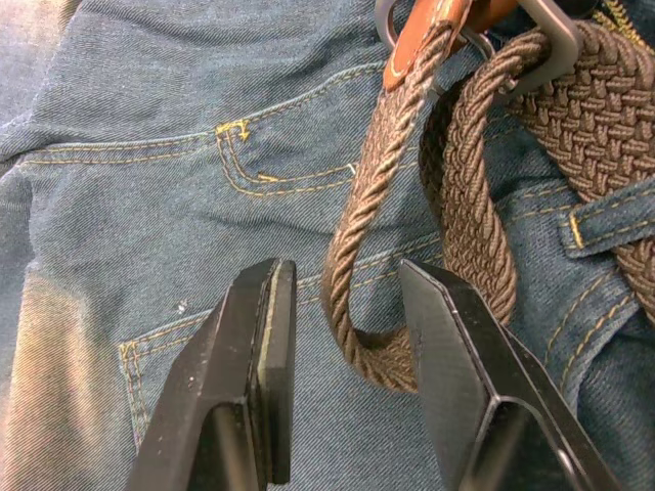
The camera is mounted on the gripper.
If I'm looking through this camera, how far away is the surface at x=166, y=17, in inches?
About 8 in
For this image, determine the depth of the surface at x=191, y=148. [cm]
About 18 cm
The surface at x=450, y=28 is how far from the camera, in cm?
About 9 cm
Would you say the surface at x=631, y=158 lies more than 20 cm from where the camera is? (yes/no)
No
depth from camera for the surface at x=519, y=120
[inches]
About 4 in
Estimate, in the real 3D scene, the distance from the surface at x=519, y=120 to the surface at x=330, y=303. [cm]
About 7 cm
